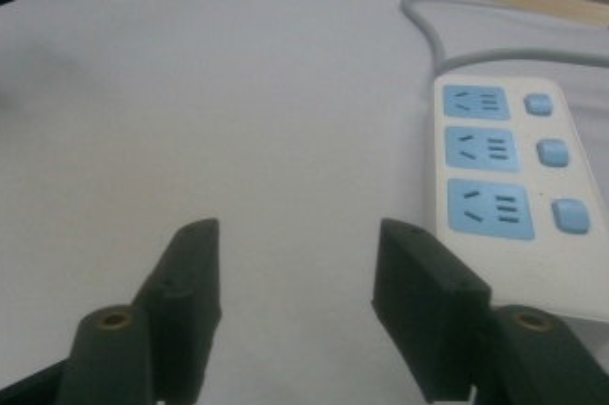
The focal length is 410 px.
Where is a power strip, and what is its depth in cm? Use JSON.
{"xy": [517, 212], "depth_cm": 17.7}
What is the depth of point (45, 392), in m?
0.065
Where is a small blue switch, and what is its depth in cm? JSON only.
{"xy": [570, 218], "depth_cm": 17.1}
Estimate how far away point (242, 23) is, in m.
0.388
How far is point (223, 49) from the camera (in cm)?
35.9
